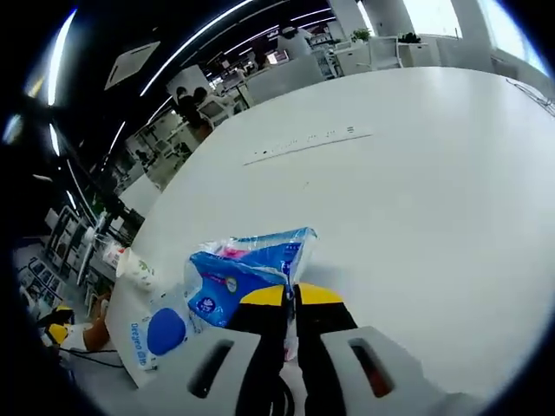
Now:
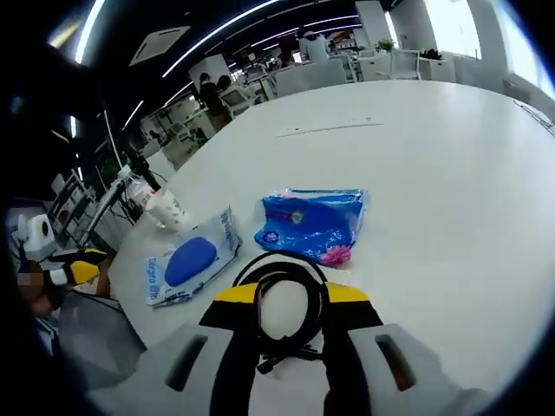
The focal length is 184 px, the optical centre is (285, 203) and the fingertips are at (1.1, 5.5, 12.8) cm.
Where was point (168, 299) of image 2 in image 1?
[155, 368]
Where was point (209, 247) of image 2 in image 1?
[178, 321]
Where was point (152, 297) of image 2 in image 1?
[142, 363]
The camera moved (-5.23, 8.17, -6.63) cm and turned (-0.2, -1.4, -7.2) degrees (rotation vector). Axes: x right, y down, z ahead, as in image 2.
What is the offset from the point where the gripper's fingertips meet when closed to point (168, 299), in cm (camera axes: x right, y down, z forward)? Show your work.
Same point in image 1: (155, 368)
Lens distortion: too large to triangulate
Estimated depth ≈ 20.6 cm
Right of the camera ≈ -17.6 cm
Down from the camera ≈ 14.5 cm
Offset = (right, down, depth) - fingertips = (-17.6, 14.5, 20.6) - (1.1, 5.5, 12.8) = (-18.7, 9.0, 7.8) cm
Between the fingers? no
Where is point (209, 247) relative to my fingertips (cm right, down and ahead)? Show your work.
Same point in image 1: (178, 321)
Lens distortion: too large to triangulate
Estimated depth ≈ 25.3 cm
Right of the camera ≈ -11.5 cm
Down from the camera ≈ 6.6 cm
Offset = (right, down, depth) - fingertips = (-11.5, 6.6, 25.3) - (1.1, 5.5, 12.8) = (-12.6, 1.1, 12.5) cm
Between the fingers? no
